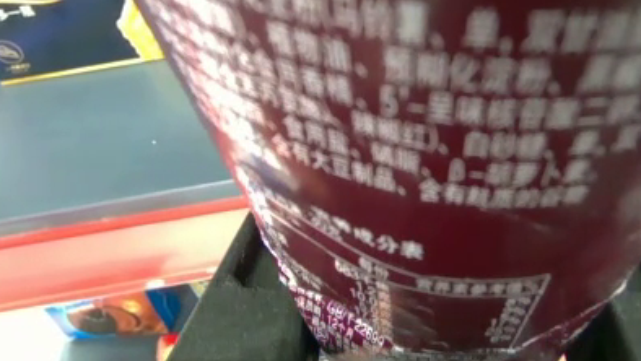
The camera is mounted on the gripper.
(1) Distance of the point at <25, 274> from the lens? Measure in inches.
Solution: The point at <25, 274> is at a depth of 10.9 inches.
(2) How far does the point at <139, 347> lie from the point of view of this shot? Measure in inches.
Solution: Looking through the camera, the point at <139, 347> is about 22.9 inches away.
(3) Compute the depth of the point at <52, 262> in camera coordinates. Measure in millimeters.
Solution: The point at <52, 262> appears at a camera distance of 272 millimeters.
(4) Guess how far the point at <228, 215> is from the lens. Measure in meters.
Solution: From where the picture was taken, the point at <228, 215> is about 0.260 meters away.
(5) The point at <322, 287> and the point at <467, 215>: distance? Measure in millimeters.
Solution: Measured point to point, the point at <322, 287> and the point at <467, 215> are 24 millimeters apart.
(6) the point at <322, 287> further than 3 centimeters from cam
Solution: yes
